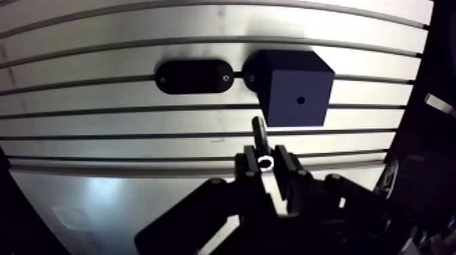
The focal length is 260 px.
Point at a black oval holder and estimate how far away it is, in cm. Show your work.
Location: (193, 76)
Edges: (154, 76), (235, 76)
Size in pixels = 235 - 154 = 81 px
True size: about 10.6 cm
Distance from the camera = focal length * true size / size in pixels = 260 * 10.6 / 81 = 34.0 cm
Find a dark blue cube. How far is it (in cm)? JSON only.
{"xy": [298, 88], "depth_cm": 27.9}
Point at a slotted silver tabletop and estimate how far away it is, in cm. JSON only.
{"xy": [102, 125], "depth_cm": 38.6}
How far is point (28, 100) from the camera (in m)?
0.350
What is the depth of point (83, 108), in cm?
36.6
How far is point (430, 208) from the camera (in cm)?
236.4
